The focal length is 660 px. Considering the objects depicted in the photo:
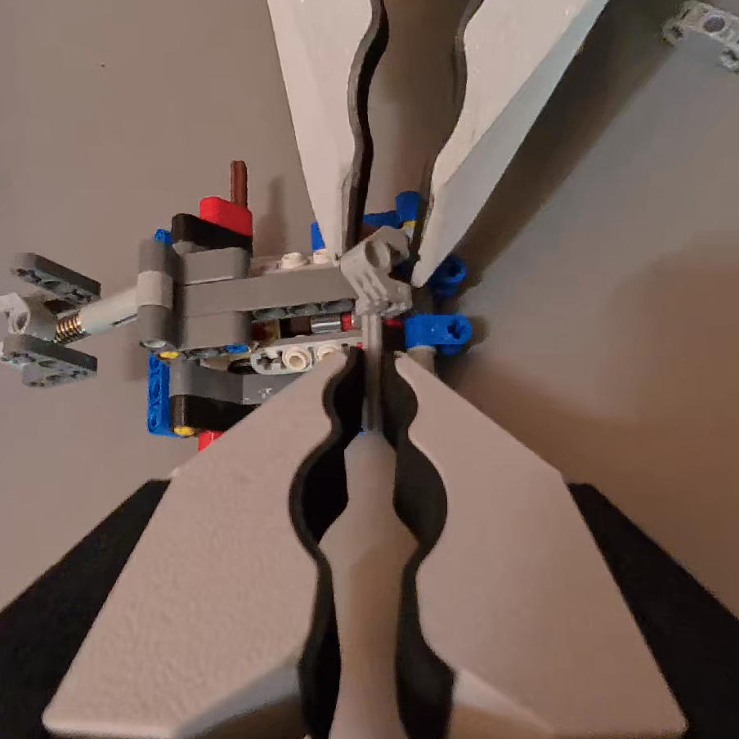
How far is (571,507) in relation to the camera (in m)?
0.091

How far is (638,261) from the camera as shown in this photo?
16.6 cm

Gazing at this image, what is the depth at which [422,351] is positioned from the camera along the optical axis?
0.155 meters

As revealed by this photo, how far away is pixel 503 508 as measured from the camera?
0.298 ft

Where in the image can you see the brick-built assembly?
(228, 315)

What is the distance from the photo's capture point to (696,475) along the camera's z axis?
5.67 inches

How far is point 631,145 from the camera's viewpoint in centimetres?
17.7

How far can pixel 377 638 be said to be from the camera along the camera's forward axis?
153mm

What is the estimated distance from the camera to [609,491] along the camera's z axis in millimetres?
148

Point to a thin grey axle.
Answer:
(373, 400)

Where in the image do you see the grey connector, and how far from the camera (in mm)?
[376, 276], 143 mm

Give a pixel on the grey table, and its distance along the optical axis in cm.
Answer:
[7, 69], 27.8 cm
